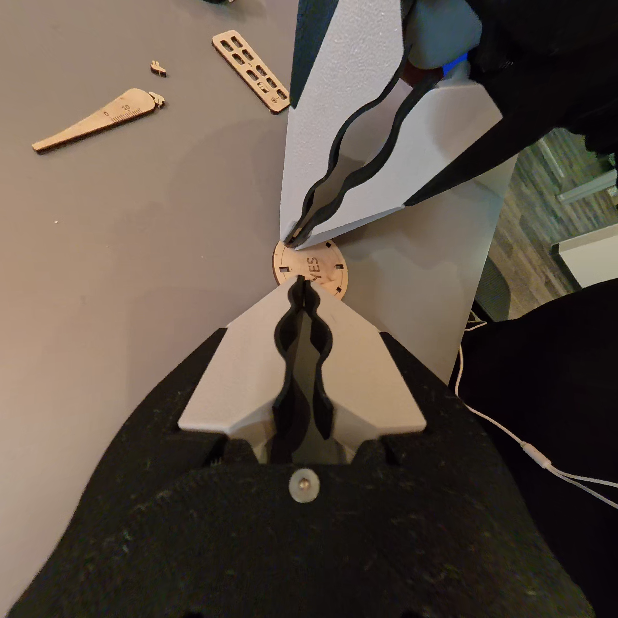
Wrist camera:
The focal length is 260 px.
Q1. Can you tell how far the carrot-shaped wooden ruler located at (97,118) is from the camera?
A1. 0.116 metres

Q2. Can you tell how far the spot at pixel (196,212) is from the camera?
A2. 0.133 metres

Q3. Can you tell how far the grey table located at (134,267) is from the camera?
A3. 0.114 metres

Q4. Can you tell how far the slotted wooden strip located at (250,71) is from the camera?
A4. 0.169 metres

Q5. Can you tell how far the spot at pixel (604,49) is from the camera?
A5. 0.071 metres

